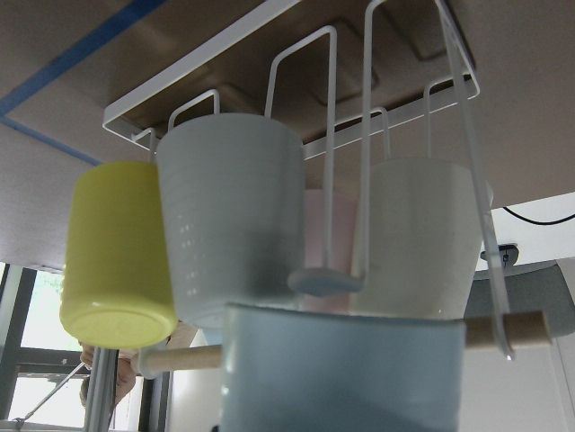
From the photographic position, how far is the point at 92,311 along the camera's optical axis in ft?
0.629

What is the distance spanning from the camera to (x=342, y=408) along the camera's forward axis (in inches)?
4.14

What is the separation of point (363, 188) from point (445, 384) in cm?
7.8

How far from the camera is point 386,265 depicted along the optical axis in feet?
0.672

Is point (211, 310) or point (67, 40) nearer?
point (211, 310)

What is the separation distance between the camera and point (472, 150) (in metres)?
0.184

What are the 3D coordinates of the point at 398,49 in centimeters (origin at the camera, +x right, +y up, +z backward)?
(6.6, 9.8, -24.8)

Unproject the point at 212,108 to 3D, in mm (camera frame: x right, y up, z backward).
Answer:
(-54, 76, -296)

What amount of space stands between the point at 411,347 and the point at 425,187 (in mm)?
119

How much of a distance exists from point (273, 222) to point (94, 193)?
0.107 metres

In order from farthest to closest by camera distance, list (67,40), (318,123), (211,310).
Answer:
(318,123) → (67,40) → (211,310)

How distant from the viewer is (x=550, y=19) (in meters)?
0.230

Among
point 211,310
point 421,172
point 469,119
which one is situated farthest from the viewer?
point 421,172

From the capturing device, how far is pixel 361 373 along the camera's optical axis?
10.5 cm

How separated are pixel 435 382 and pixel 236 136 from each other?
0.398 feet

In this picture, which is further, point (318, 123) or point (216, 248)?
point (318, 123)

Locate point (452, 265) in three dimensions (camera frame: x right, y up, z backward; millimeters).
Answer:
(80, -25, -203)

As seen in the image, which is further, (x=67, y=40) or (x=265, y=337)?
(x=67, y=40)

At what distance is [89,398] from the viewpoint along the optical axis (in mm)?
718

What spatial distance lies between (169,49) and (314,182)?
0.198 metres

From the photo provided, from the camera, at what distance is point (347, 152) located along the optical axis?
357 millimetres

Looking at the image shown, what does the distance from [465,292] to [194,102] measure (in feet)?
0.680

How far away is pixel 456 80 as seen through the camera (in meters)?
0.201
